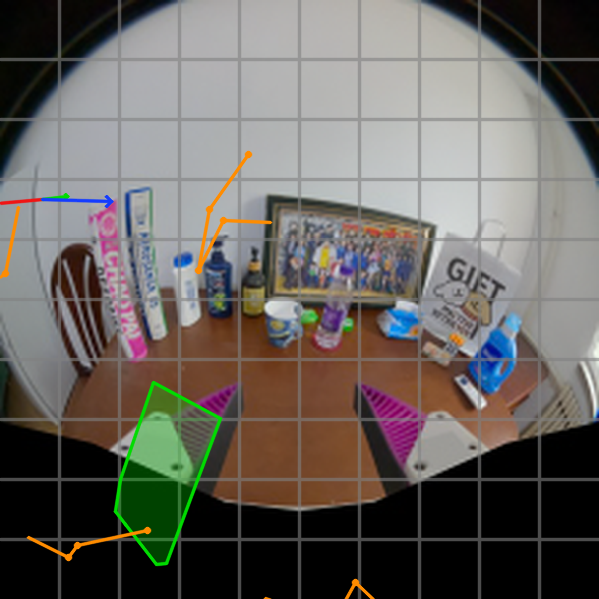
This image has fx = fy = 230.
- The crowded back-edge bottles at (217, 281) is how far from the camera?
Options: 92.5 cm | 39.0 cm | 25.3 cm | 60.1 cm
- 60.1 cm
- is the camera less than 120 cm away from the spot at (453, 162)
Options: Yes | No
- Yes
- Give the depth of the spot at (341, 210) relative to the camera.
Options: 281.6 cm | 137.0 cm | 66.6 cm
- 66.6 cm
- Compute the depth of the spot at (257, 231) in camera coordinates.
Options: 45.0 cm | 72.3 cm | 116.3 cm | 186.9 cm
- 72.3 cm
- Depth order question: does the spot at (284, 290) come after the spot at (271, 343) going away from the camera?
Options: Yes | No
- Yes
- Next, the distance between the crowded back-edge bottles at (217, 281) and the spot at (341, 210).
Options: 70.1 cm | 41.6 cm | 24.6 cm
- 41.6 cm
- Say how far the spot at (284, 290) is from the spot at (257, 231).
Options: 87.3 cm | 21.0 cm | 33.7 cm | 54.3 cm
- 21.0 cm
